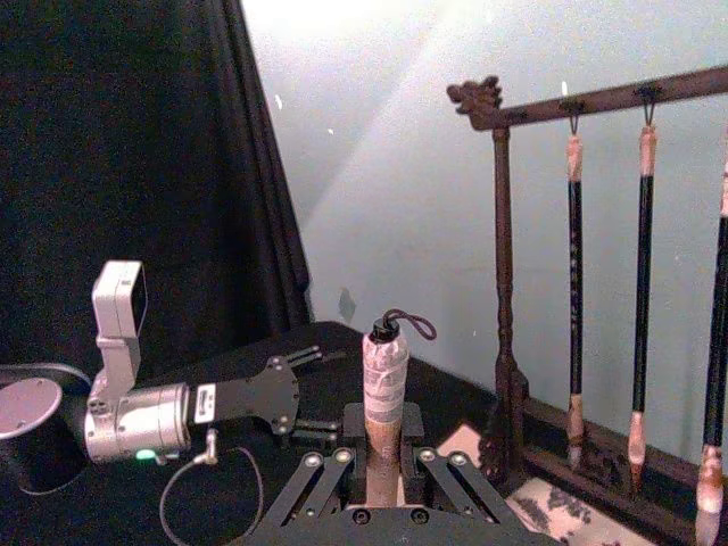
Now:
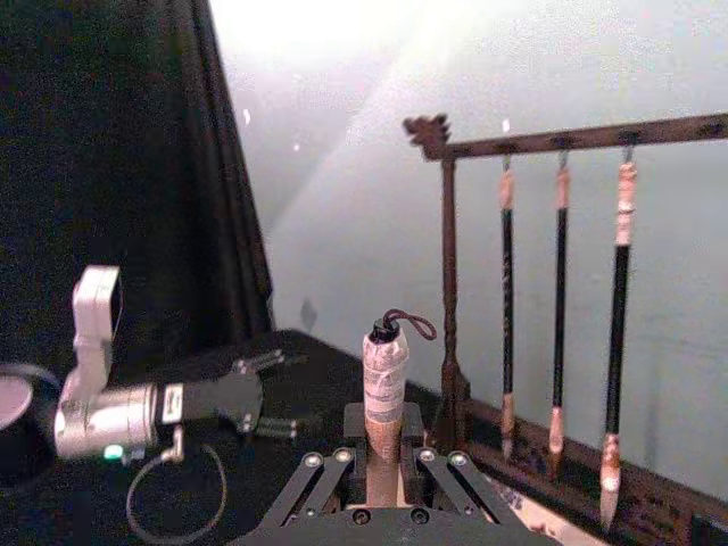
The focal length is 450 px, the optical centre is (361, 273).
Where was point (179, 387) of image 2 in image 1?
[211, 386]
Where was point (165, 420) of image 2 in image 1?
[197, 421]
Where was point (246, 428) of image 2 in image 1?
[282, 430]
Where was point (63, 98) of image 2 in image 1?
[94, 90]
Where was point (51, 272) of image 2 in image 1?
[89, 268]
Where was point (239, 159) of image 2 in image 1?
[272, 146]
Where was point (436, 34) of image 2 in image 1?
out of view
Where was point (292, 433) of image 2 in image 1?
[332, 436]
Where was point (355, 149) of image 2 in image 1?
[395, 126]
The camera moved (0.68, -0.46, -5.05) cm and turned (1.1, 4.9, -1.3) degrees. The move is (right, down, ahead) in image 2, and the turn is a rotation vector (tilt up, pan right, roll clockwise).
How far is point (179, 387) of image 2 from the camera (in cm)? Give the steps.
Match in image 1: (211, 386)
Lens distortion: small
With the camera's turn undone = (211, 386) rotated by (-1.1, -4.9, 1.3) degrees = (163, 395)
Disparity in x = 163 - 179 = -16 px
Pixels from centre = 163 - 361 = -198 px
Depth = (focal length * move right - pixels from centre * move ahead) / disparity = (450 * 0.68 - (-198) * (-5.05)) / (-16) = (306 - 999.9) / (-16) = -693.9 / (-16) = 43.4 cm
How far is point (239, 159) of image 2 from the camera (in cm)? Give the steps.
Match in image 1: (272, 146)
Lens distortion: small
With the camera's turn undone = (272, 146) rotated by (-1.1, -4.9, 1.3) degrees = (235, 150)
Disparity in y = 150 - 159 = -9 px, too small to triangulate
Depth by eye ~ 97.1 cm
